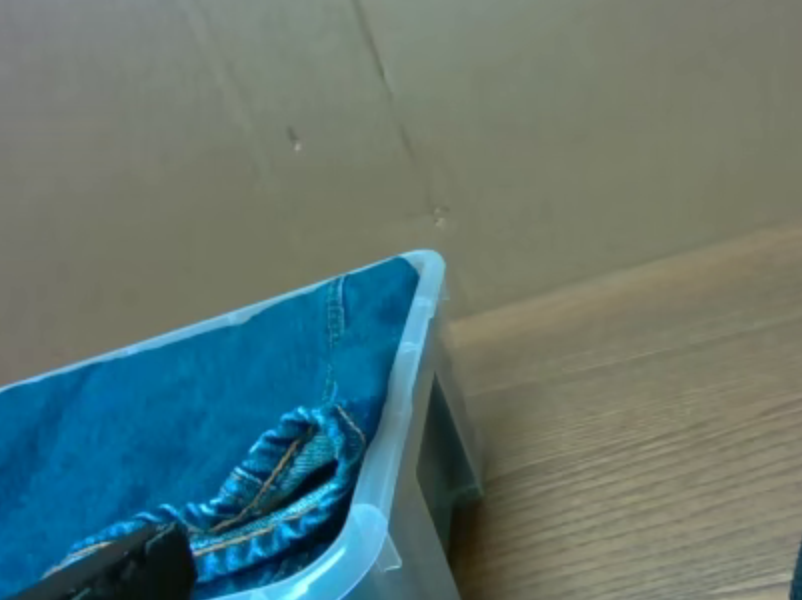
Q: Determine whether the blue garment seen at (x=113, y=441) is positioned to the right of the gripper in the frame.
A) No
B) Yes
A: A
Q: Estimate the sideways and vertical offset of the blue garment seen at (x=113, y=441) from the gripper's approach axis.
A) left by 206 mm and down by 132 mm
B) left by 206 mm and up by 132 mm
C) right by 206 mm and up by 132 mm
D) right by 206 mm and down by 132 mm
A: A
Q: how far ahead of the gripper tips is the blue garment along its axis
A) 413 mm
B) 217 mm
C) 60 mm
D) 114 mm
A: B
